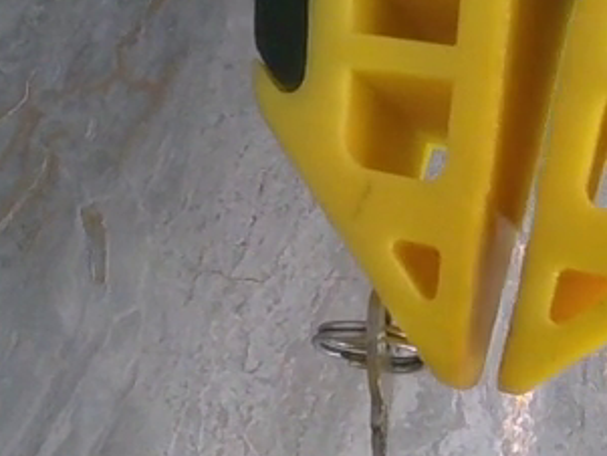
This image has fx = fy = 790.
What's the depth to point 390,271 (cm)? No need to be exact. 8 cm.
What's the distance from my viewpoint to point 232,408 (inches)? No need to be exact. 9 in.
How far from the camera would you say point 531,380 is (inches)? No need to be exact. 3 in.
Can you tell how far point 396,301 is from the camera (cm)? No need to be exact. 8 cm.
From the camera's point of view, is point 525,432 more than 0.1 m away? Yes.
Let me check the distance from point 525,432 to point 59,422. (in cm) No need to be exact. 13 cm.
